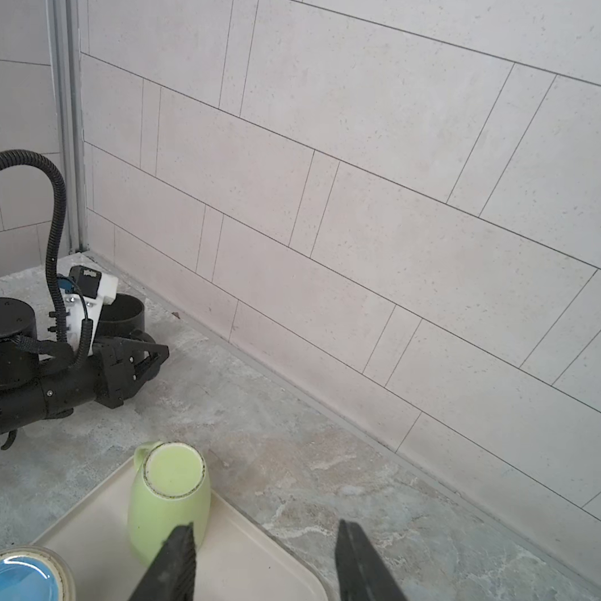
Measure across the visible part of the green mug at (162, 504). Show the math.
True size ≈ 7.5 cm
Endpoints: (129, 502), (209, 507)
Apparent size = √((209 - 129)² + (507 - 502)²) = 80 px
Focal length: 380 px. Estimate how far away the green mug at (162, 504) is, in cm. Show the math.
Depth = focal length · true size / apparent size = 380 · 7.5 / 80 = 35.6 cm
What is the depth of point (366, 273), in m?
0.52
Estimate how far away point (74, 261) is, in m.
0.77
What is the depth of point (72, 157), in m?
0.73
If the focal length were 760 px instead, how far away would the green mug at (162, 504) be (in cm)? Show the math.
Depth = focal length · true size / apparent size = 760 · 7.5 / 80 = 71.2 cm
